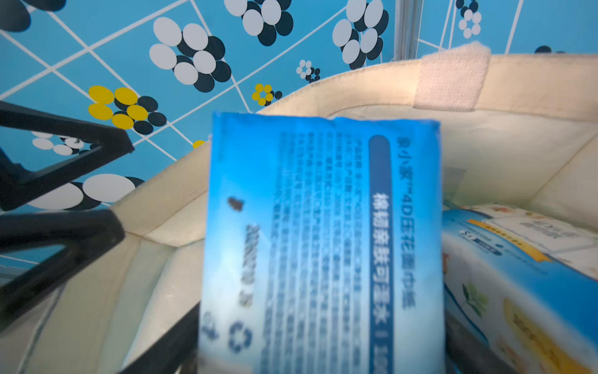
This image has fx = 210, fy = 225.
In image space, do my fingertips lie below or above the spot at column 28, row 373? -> The fingertips appear above the spot at column 28, row 373 in the photo.
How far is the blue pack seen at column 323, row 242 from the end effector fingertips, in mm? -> 45 millimeters away.
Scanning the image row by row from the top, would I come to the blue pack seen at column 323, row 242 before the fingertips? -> Yes.
